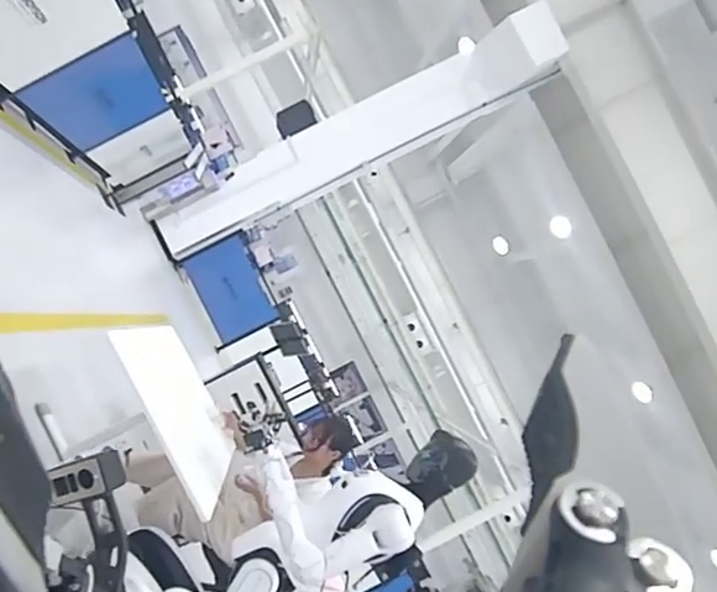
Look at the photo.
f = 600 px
Depth of point column 131, row 41 from the viewer? Measure in m. Answer in JSON.
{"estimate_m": 3.63}
So how far is point column 294, row 281 from point column 131, row 41? Measure in m. Answer in JSON.
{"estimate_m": 4.35}
Which one's nearer, point column 139, row 360 or point column 294, row 281? Answer in JSON.
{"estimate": "point column 139, row 360"}
Measure how far point column 455, row 555 and point column 293, row 182 are from each other. Measure in m. Answer in JSON.
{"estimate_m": 4.59}
Checking: how far is point column 637, row 522 from my camera right now? Measure in m. Answer in JSON.
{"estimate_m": 0.09}
Okay, point column 696, row 215 versus point column 293, row 182: which one's closer to the camera? Answer in JSON.
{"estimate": "point column 696, row 215"}
Camera-to-point column 455, row 555 range? Measure in m. Answer in JSON.
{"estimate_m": 6.91}
What's the straight distance from point column 637, row 522 over to point column 696, row 215? Measure in m. Answer in JSON.
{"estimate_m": 5.60}
